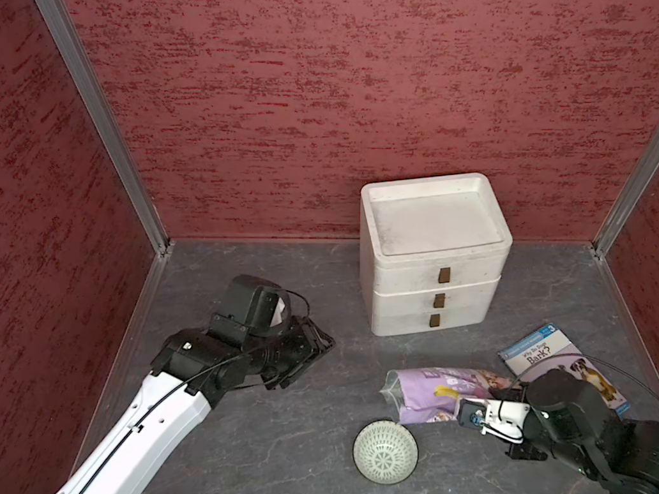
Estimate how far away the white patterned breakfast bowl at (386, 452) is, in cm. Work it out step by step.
Actual size ≈ 11.6 cm
Edges: (362, 428), (409, 475)
Size in the image = √((409 − 362)² + (475 − 428)²) = 66 px
Focal length ≈ 460 px
Depth = focal length × actual size / size in the image = 460 × 11.6 / 66 = 80.8 cm
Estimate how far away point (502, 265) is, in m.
0.93
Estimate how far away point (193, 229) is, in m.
1.24
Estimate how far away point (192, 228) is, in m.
1.24
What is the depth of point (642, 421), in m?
0.51
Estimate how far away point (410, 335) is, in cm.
103.7
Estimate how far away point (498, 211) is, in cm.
93.6
